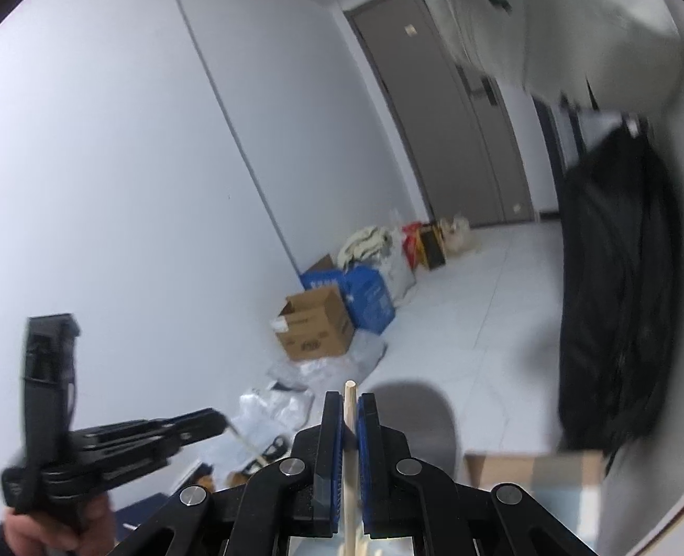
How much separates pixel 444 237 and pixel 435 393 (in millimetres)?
1800

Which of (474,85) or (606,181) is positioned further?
(474,85)

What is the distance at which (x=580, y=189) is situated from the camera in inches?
10.88

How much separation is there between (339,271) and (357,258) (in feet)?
0.573

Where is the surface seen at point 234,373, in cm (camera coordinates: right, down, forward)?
(-41.6, 36.0, 115.3)

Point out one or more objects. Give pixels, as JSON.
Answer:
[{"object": "chopstick", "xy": [350, 429]}]

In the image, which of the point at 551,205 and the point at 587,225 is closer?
the point at 587,225

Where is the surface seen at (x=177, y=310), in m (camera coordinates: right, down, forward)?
(-0.573, 0.099, 1.018)

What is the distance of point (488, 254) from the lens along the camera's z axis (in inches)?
71.30

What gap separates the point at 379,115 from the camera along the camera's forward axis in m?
2.252

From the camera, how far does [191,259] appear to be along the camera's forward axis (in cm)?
107.9

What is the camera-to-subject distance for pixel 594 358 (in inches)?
10.93

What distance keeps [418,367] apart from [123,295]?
1.083 meters

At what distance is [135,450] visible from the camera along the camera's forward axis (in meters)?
0.122

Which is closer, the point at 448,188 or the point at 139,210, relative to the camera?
the point at 139,210

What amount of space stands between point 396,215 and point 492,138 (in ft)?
2.977

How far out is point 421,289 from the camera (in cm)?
173.4

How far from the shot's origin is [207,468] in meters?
0.924
